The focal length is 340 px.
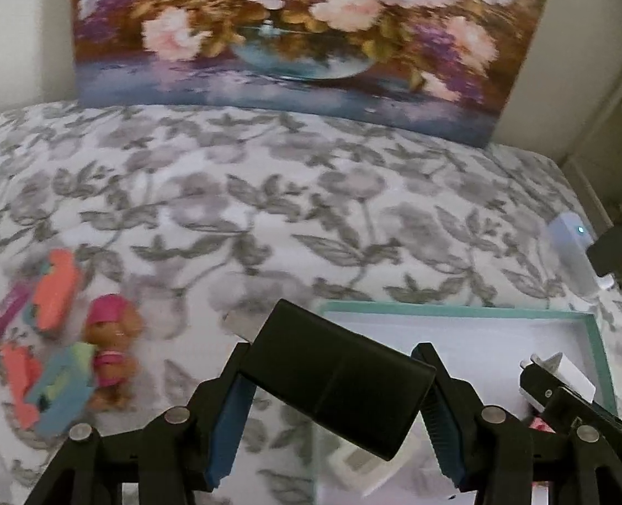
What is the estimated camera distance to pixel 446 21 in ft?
1.013

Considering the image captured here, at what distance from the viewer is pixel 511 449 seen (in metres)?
0.056

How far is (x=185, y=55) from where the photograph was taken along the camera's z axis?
34.1cm

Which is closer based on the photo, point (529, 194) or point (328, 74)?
point (328, 74)

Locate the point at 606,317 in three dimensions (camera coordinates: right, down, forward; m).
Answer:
(0.371, 0.079, 0.301)

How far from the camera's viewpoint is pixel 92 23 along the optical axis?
11.24 inches

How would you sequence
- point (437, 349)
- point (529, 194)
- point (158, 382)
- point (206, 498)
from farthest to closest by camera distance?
point (529, 194), point (437, 349), point (158, 382), point (206, 498)

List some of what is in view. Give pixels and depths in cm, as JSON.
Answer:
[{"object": "flower painting", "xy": [311, 1], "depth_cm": 30.1}, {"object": "teal-rimmed tray", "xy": [455, 308], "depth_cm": 24.1}, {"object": "black charger", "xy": [339, 381], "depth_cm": 8.7}, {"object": "bed", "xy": [278, 194], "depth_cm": 32.0}]

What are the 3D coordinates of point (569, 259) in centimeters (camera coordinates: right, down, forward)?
(32.3, 0.6, 33.4)

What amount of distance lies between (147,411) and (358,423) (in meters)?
0.178

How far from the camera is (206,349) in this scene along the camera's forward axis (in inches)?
8.89

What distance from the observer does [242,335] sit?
0.234 metres

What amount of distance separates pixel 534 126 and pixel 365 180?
0.392 m

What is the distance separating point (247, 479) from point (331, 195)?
0.842ft

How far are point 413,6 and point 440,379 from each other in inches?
15.43

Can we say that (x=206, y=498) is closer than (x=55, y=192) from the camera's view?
Yes

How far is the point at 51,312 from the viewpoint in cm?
20.0

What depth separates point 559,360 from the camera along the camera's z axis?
6.70 inches
